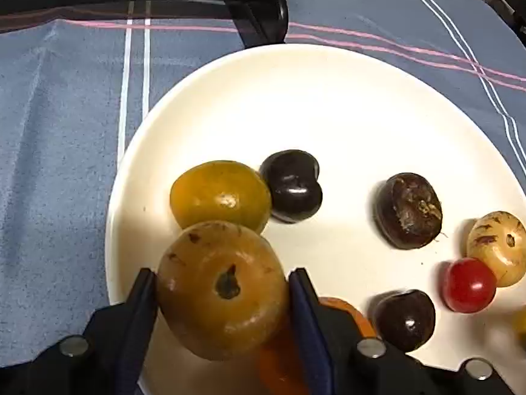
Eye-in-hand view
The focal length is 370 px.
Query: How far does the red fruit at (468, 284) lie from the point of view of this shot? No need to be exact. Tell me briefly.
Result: Roughly 6 in from the viewpoint.
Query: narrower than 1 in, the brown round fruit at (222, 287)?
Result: Nope
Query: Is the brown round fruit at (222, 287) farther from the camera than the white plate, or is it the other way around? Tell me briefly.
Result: The white plate is more distant.
